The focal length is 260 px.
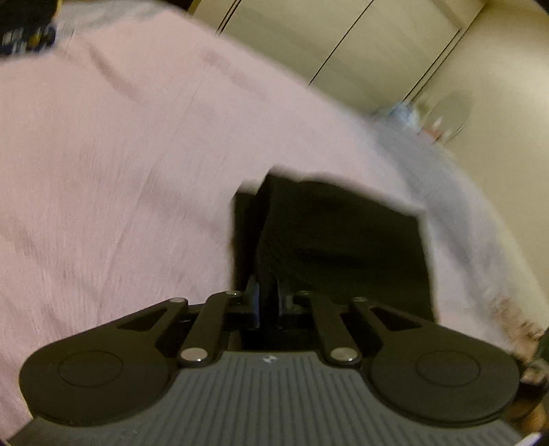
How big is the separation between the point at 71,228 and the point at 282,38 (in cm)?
210.2

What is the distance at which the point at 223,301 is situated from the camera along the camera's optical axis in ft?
0.32

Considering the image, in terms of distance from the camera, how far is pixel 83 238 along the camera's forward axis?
0.12 m

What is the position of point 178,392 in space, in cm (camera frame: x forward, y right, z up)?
(4.5, -2.1, -3.8)

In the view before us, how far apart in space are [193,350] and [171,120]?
10.96 inches

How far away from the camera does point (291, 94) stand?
2.201 feet

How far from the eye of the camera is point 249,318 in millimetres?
96

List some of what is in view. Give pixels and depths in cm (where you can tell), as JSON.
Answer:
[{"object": "pink blanket", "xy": [120, 171], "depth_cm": 17.6}, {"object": "black garment", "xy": [336, 240]}]

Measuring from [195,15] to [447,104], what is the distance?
7.145 feet

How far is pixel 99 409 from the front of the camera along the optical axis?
0.03m

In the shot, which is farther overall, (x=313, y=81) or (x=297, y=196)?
(x=313, y=81)

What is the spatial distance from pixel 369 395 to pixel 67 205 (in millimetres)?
182

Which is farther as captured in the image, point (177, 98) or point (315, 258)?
point (177, 98)

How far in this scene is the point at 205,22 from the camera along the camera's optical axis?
1493mm

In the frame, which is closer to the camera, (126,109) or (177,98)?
(126,109)

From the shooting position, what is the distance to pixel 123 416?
0.03 metres

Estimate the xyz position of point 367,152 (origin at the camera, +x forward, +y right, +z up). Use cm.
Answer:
(75.3, 30.5, 22.2)

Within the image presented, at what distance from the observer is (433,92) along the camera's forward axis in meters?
1.77
